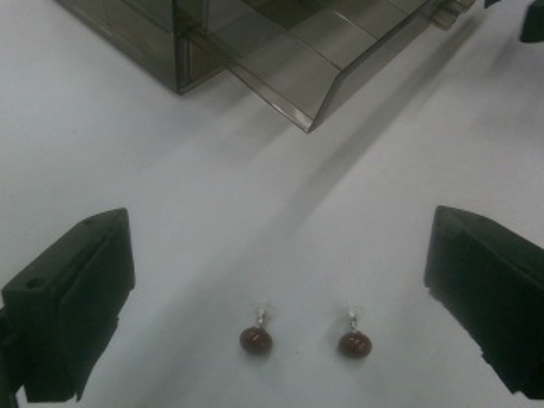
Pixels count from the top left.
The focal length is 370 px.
(1) The surface at (118,60) is it farther from camera than the surface at (201,362)?
Solution: yes
(2) Work out how far the surface at (514,215) is from the camera's viewpoint. Use cm. Digits only.
Solution: 19
(3) Distance of the surface at (517,361) from the lens? Use cm. Digits only.
Solution: 7
(4) which one closer to camera, the surface at (419,56) or the surface at (128,58)?
Solution: surface at (128,58)
(5) Guess how far the surface at (29,77) is from the lens. Use cm. Digits only.
Solution: 18
(6) Estimate the true distance between the surface at (201,362) and the surface at (517,361). Use cm. Digits only.
Solution: 9
